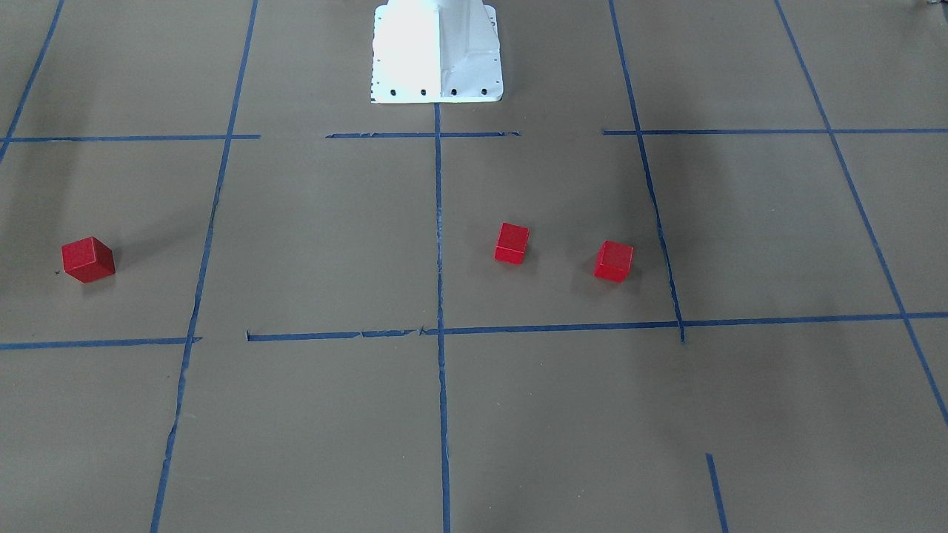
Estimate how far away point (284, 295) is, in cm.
84.8
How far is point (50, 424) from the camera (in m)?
0.75
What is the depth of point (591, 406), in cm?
79.6
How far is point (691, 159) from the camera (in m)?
1.00
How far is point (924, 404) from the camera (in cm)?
81.9
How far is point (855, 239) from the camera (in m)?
0.94
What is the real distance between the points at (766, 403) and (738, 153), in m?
0.49
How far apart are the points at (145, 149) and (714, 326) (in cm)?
107.1
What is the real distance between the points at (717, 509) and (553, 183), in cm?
59.2
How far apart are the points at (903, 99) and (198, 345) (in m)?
1.46
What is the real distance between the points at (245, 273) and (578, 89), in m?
0.74
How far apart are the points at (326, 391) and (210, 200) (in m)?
0.42
